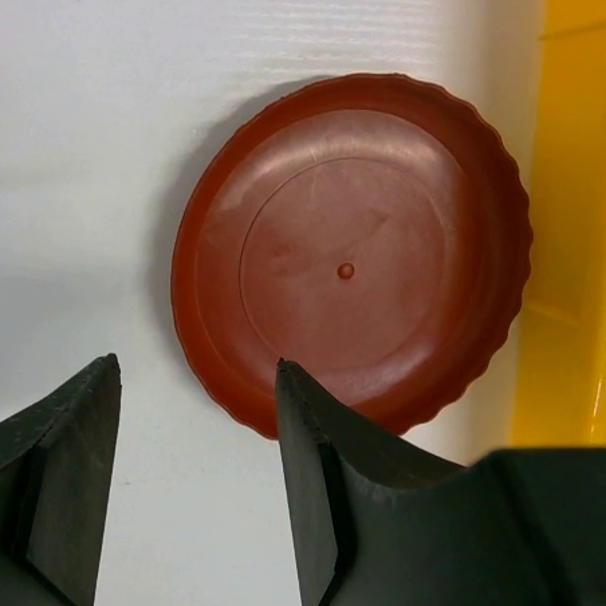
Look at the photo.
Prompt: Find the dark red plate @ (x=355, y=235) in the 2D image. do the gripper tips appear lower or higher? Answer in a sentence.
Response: The gripper tips are lower in the 2D image.

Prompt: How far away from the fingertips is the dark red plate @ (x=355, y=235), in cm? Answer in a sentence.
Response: From the end effector fingertips to the dark red plate @ (x=355, y=235) it is 13.1 cm.

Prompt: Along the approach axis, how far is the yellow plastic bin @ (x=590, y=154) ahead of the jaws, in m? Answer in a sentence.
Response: The approach-axis offset between the TCP and the yellow plastic bin @ (x=590, y=154) is 0.098 m.

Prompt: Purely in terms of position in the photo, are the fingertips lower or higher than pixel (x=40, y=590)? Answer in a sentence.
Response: The fingertips are higher in the photo.

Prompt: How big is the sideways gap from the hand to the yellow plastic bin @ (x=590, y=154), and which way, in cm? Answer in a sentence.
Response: The side offset from the fingertips to the yellow plastic bin @ (x=590, y=154) works out to 15.4 cm right.

